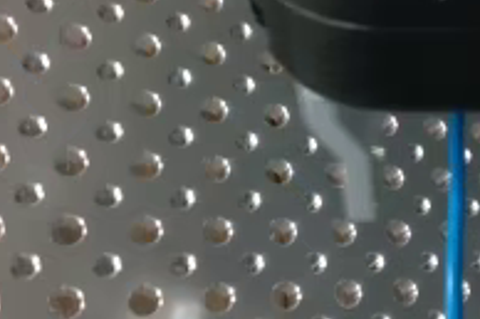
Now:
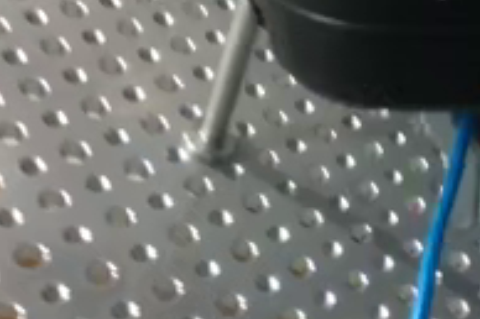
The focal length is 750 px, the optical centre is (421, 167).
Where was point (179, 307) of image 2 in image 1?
out of view
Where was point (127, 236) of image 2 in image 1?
out of view
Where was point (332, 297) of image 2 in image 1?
out of view
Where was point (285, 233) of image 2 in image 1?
out of view
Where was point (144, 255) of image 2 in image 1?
out of view
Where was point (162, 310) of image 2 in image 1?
out of view
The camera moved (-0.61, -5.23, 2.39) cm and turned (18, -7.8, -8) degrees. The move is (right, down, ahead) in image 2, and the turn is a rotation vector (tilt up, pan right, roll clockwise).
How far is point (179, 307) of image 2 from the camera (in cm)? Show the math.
Same point in image 1: out of view, so can't triangulate
Estimated depth ≈ 23.6 cm
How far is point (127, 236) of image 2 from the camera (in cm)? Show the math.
Same point in image 1: out of view, so can't triangulate
Estimated depth ≈ 24.2 cm
